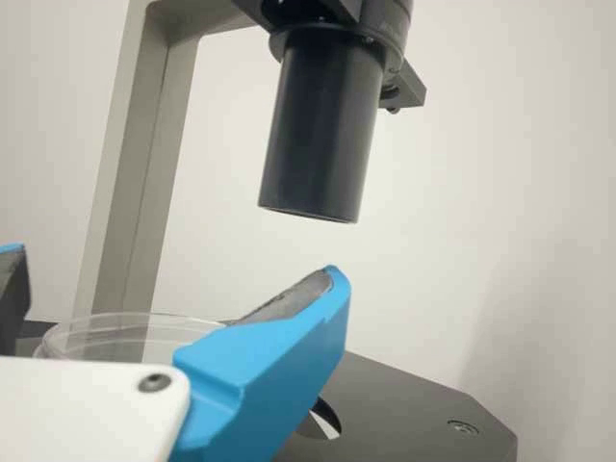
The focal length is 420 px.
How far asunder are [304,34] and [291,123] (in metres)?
0.027

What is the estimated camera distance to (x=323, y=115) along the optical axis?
0.412 feet

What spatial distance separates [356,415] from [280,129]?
0.119 m

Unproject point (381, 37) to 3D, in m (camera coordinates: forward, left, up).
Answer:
(0.124, -0.023, 0.057)

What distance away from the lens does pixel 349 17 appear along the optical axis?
117mm

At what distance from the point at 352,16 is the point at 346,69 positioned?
0.55 inches

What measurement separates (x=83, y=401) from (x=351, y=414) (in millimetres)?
135

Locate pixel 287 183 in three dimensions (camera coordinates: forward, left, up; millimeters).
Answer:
(129, 5, 15)

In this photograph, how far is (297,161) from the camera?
12.7 cm

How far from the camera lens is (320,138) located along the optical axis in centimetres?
12.6

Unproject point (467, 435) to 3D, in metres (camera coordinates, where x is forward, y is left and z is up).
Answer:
(0.165, -0.064, -0.079)

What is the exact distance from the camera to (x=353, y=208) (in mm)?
133

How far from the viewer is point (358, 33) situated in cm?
12.2

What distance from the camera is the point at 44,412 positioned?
2.25 inches

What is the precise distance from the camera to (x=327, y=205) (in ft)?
0.415

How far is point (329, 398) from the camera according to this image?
7.27 inches

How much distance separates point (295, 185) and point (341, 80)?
0.111 ft

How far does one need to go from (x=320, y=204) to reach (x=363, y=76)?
0.041 metres
